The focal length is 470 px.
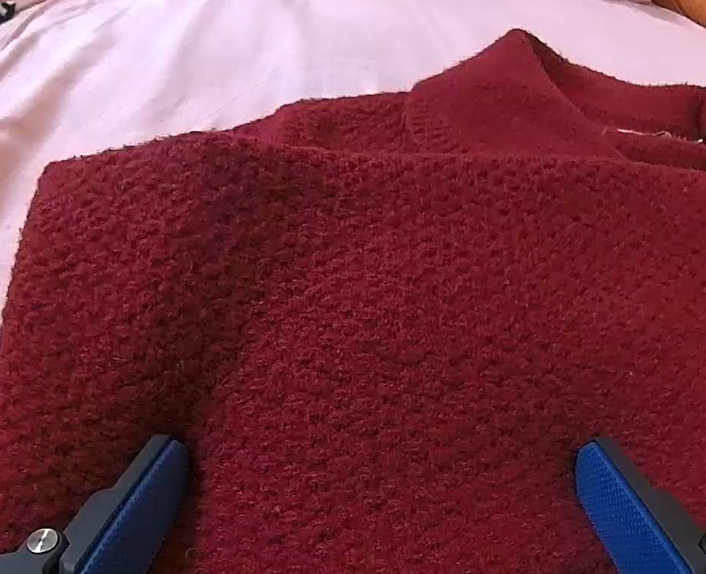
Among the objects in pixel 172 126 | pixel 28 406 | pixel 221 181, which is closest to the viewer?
pixel 28 406

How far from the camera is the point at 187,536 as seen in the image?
0.089 m

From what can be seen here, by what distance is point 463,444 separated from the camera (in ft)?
0.326

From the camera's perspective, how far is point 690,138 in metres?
0.212

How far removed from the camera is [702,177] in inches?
5.57

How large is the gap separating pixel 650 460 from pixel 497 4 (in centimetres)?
43.7

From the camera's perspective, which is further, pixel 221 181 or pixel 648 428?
pixel 221 181

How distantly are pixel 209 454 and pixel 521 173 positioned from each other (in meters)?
0.122

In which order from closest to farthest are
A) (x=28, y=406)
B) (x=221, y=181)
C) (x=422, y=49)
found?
1. (x=28, y=406)
2. (x=221, y=181)
3. (x=422, y=49)

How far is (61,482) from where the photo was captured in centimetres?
8.6

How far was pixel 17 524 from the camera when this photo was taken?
0.252 feet

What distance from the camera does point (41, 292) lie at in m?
0.107

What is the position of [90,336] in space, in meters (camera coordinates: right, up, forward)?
(-0.066, -0.012, 0.103)

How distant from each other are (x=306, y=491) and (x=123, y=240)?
0.080 metres

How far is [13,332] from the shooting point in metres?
0.101

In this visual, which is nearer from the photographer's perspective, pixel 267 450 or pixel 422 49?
pixel 267 450

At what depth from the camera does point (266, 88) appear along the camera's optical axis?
0.226 meters

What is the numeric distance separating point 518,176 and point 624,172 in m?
0.044

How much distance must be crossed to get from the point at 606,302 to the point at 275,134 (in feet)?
0.436

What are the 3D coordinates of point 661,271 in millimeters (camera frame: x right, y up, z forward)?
(99, 6, 126)

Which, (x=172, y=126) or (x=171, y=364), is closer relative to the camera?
(x=171, y=364)

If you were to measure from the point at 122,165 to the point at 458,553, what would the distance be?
0.138 m

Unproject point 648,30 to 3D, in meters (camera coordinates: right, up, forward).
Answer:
(0.339, 0.308, 0.404)
